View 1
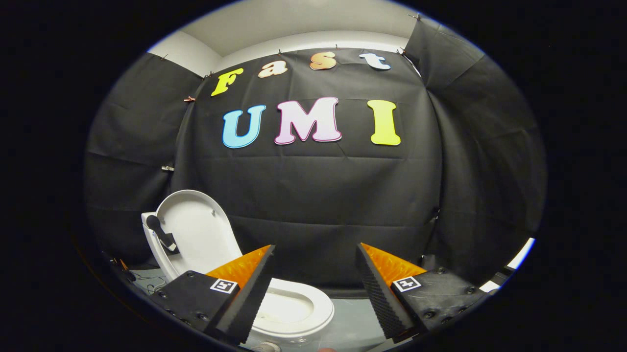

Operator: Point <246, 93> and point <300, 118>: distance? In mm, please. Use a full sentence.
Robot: Measured in 3D, the distance from point <246, 93> to point <300, 118> is 576 millimetres.
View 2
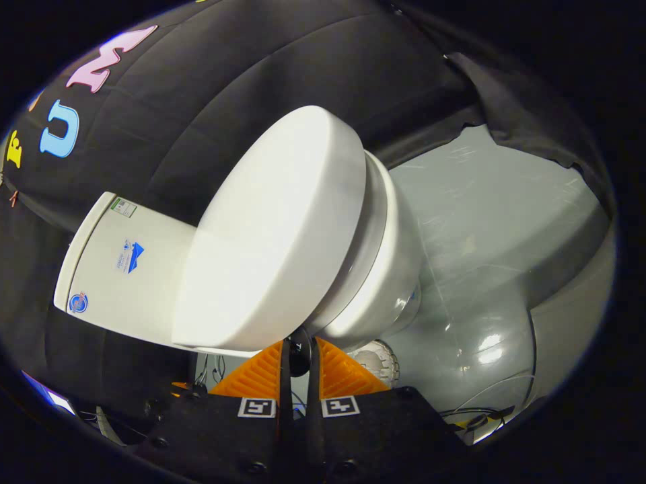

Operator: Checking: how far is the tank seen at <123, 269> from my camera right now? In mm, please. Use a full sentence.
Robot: The scene depth at the tank seen at <123, 269> is 316 millimetres.
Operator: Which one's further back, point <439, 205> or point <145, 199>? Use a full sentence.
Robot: Given point <439, 205> and point <145, 199>, the farther one from the lens is point <145, 199>.
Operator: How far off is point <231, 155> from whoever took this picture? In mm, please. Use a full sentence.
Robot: The depth of point <231, 155> is 596 millimetres.
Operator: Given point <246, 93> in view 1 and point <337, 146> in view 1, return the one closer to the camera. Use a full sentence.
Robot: Of point <246, 93> in view 1 and point <337, 146> in view 1, the shallower in depth is point <337, 146> in view 1.
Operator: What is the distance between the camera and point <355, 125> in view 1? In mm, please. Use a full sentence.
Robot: Point <355, 125> in view 1 is at a depth of 798 millimetres.
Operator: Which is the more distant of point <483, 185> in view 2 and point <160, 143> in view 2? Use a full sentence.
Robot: As for point <483, 185> in view 2 and point <160, 143> in view 2, the farther away is point <160, 143> in view 2.
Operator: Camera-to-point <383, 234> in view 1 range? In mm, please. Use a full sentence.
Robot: The z-distance from the camera to point <383, 234> in view 1 is 720 millimetres.
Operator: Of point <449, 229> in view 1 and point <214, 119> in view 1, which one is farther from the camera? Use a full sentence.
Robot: As for point <214, 119> in view 1 and point <449, 229> in view 1, the farther away is point <214, 119> in view 1.
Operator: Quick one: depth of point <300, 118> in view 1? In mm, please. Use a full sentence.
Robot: Point <300, 118> in view 1 has a depth from the camera of 841 millimetres.
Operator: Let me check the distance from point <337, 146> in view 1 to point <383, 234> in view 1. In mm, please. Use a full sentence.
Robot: The actual distance between point <337, 146> in view 1 and point <383, 234> in view 1 is close to 566 millimetres.
